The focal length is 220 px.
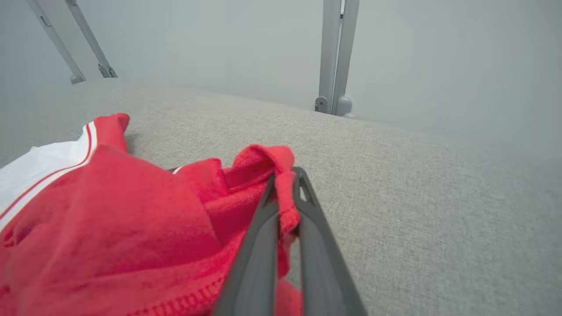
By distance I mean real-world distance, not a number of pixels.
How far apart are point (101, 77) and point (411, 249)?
4.374 ft

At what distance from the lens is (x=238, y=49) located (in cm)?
62.2

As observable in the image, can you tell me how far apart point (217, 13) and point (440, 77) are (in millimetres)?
572

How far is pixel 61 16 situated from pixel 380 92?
116.8cm

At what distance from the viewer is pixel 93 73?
945 millimetres

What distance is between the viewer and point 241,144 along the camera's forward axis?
25.4cm

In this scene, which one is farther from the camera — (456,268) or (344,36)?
(344,36)

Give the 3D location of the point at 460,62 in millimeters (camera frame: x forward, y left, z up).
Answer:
(430, -367, 194)

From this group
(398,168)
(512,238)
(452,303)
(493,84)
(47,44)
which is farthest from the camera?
(47,44)

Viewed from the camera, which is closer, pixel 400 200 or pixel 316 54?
pixel 400 200

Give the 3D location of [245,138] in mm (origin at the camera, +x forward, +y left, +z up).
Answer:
(262, 43, 22)

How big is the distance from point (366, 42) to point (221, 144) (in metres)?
0.428

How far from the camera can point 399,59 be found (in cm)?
47.7

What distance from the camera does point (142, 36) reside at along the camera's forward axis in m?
0.747

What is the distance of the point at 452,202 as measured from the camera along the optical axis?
0.611ft

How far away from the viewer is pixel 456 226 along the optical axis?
16.8cm

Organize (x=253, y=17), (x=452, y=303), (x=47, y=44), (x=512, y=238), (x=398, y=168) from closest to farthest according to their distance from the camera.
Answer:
(x=452, y=303)
(x=512, y=238)
(x=398, y=168)
(x=253, y=17)
(x=47, y=44)

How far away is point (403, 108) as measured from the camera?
21.29 inches

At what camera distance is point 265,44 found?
57.8 cm

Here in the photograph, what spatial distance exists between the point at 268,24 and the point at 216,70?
0.248 m

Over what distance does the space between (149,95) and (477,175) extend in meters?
0.473

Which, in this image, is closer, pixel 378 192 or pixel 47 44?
pixel 378 192

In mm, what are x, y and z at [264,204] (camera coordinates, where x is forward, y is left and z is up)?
(82, 6, -18)
